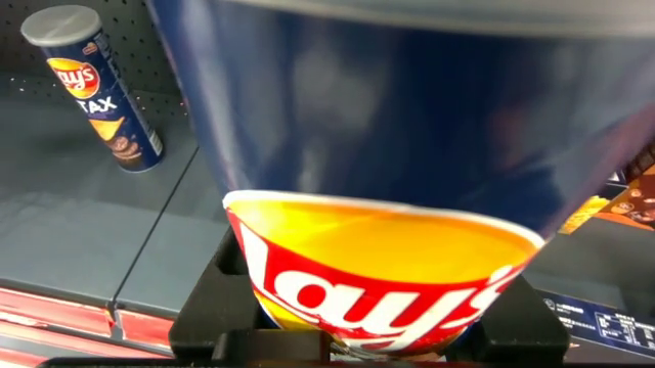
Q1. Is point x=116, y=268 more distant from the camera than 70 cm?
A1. no

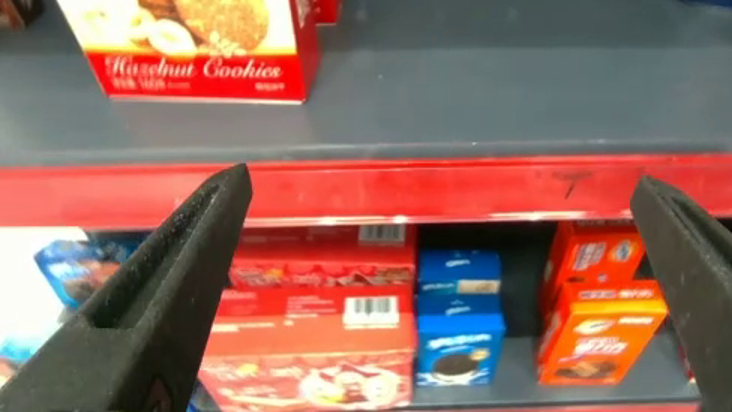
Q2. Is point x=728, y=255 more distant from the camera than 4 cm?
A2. yes

